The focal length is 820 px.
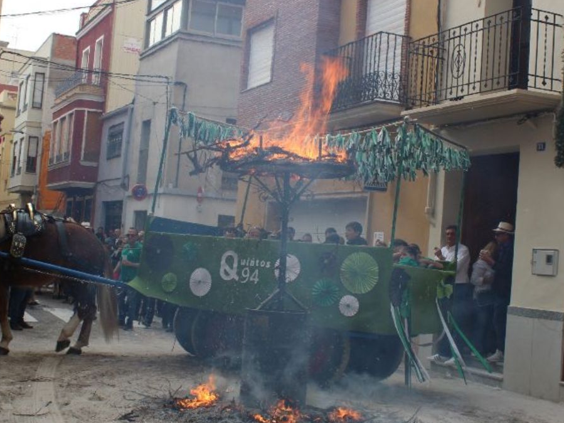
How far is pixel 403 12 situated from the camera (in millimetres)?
14088

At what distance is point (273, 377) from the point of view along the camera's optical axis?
729cm

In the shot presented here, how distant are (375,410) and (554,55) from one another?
5437 millimetres

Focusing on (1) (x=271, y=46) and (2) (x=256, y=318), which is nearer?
(2) (x=256, y=318)

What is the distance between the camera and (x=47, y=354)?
10.7m

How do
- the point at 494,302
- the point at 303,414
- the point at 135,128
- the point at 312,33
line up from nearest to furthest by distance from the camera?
the point at 303,414 → the point at 494,302 → the point at 312,33 → the point at 135,128

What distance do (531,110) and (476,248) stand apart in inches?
105

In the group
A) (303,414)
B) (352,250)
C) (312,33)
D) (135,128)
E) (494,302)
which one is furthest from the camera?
(135,128)

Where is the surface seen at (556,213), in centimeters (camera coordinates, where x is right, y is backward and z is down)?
(348, -1048, 3)

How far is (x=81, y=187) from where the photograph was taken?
33.0 meters

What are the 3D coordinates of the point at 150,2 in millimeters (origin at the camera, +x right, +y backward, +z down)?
(-4664, -28931, -7407)

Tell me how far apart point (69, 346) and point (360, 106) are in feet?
19.4

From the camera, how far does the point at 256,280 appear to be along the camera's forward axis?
373 inches

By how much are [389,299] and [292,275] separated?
1.10m

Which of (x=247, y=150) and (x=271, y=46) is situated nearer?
(x=247, y=150)

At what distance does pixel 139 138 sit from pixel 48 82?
1562 cm

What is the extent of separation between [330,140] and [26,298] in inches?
258

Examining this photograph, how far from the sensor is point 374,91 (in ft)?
45.0

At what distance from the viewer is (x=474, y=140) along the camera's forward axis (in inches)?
469

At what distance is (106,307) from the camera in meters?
10.9

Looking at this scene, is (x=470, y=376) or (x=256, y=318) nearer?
(x=256, y=318)

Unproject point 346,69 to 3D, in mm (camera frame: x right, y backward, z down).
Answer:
(1155, -14685, -2529)

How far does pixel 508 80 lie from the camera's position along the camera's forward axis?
1193 centimetres
